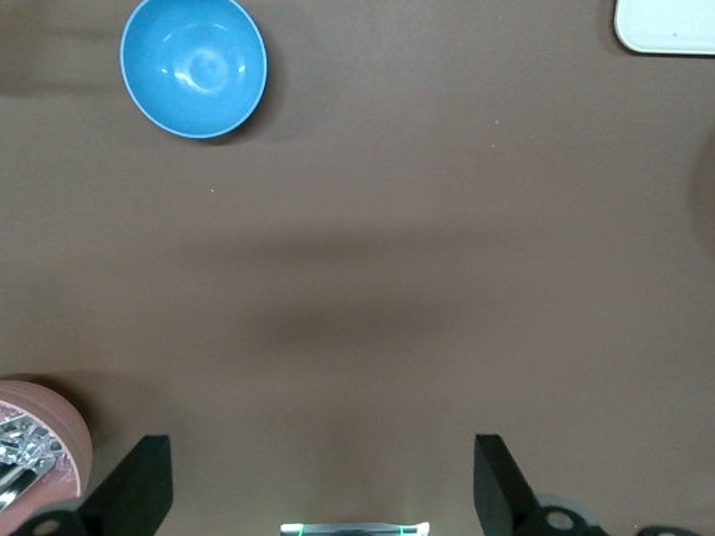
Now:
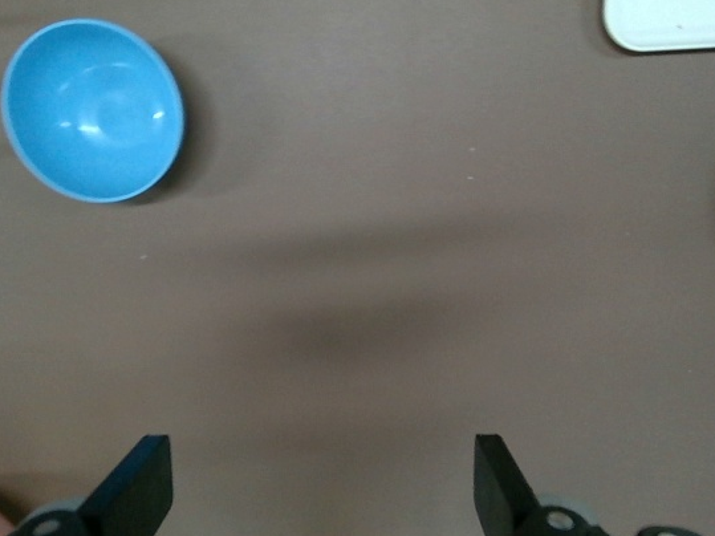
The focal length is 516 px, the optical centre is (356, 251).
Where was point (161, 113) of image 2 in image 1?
[243, 68]
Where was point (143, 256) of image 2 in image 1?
[213, 189]
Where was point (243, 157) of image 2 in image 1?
[306, 111]
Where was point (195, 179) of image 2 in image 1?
[264, 127]
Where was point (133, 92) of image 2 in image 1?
[222, 48]
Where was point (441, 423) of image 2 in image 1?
[448, 353]
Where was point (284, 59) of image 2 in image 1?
[349, 32]
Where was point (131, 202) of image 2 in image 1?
[210, 141]
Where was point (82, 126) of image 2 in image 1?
[177, 73]
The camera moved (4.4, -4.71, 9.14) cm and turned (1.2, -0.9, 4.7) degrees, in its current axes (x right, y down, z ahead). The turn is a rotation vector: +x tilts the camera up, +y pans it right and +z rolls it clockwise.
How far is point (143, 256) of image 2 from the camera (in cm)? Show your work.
Same point in image 1: (213, 189)
Lens distortion: small
Corrected for the turn = (213, 189) rotated by (-1.2, 0.9, -4.7) degrees = (218, 212)
Shift in x = 218 - 143 = 75 px
Pixels from centre = 218 - 356 = -138 px
Depth = (focal length * move right - pixels from centre * move ahead) / shift = (516 * 4.4 - (-138) * 9.14) / 75 = (2270.4 - (-1261.32)) / 75 = 3531.72 / 75 = 47.1 cm
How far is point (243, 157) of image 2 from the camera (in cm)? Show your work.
Same point in image 1: (306, 111)
Lens distortion: small
Corrected for the turn = (306, 111) rotated by (-1.2, 0.9, -4.7) degrees = (304, 127)
Shift in x = 304 - 243 = 61 px
Pixels from centre = 304 - 356 = -52 px
Depth = (focal length * move right - pixels from centre * move ahead) / shift = (516 * 4.4 - (-52) * 9.14) / 61 = (2270.4 - (-475.28)) / 61 = 2745.68 / 61 = 45.0 cm
